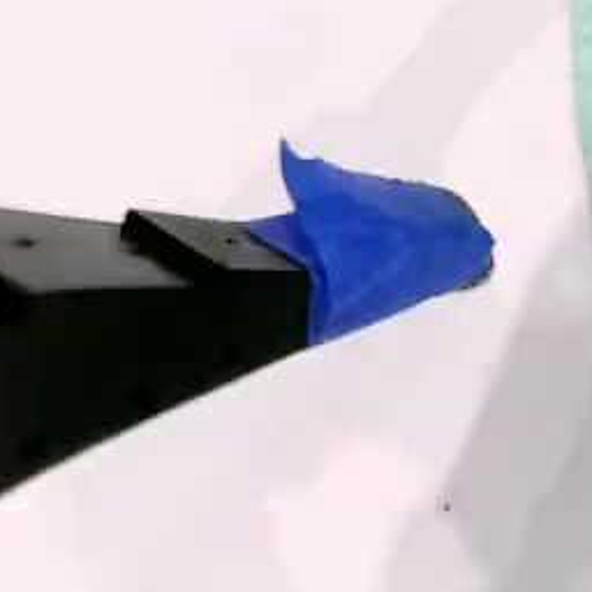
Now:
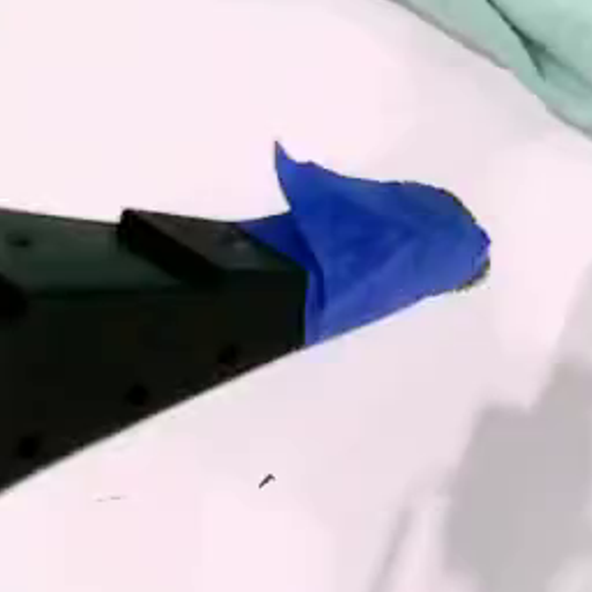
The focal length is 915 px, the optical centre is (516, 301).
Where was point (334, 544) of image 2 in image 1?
out of view
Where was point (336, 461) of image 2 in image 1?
out of view
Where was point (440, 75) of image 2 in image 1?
out of view
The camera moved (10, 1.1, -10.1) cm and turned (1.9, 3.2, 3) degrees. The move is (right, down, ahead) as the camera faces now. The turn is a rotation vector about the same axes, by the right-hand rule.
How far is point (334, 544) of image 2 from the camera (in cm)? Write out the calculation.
Match in image 1: out of view, so can't triangulate
Depth: about 19.3 cm
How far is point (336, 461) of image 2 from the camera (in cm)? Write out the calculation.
Match in image 1: out of view, so can't triangulate
Depth: about 19.5 cm
